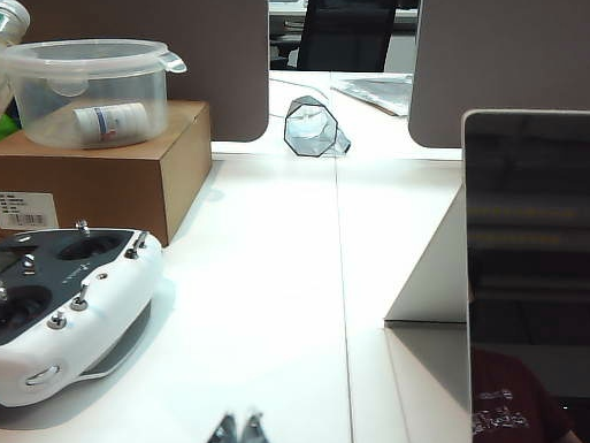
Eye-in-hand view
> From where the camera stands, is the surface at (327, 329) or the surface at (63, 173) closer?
surface at (327, 329)
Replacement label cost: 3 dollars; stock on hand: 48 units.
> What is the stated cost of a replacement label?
3 dollars
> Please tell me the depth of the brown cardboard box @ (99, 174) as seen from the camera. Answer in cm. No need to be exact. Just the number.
49
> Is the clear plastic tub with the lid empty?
No, the tub contains a small white cylindrical object.
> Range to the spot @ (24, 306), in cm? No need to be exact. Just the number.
34
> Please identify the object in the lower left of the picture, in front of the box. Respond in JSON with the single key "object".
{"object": "white remote controller"}
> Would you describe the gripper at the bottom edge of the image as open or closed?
Closed, or nearly so
